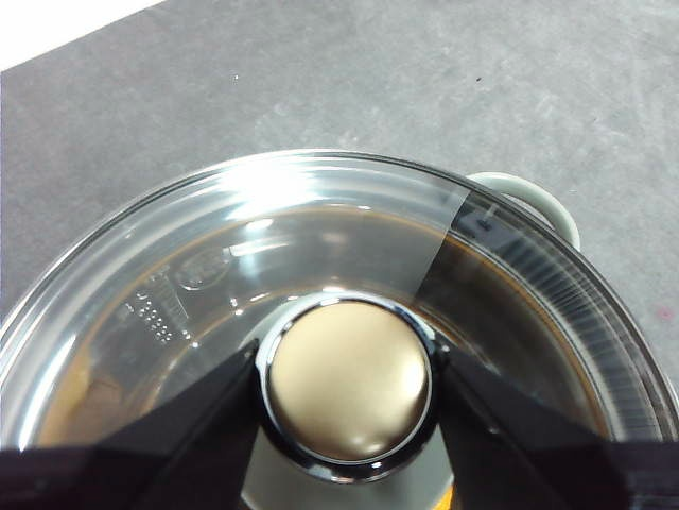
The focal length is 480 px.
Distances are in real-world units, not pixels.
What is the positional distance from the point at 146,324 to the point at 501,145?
0.338 metres

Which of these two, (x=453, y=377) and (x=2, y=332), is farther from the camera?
(x=2, y=332)

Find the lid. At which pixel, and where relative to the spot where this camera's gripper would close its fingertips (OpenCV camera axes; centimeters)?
[318, 243], offset (-1.3, -3.2, 9.3)

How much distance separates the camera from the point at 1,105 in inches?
16.26

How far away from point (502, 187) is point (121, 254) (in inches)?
7.21

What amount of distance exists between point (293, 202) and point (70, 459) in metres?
0.170

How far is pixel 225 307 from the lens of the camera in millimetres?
221

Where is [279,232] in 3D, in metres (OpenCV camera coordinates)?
(-0.031, -0.011, 0.220)

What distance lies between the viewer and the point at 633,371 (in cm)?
18.5

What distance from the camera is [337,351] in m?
0.119

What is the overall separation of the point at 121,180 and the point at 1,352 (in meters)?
0.235

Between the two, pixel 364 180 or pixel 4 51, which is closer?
pixel 364 180

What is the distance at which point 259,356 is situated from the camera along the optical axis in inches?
4.71

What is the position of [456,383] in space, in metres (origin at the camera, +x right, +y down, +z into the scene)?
(0.023, 0.027, 0.103)

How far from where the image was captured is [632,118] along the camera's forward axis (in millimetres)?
452

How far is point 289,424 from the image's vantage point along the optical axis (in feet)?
0.361

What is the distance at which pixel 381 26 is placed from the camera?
501mm
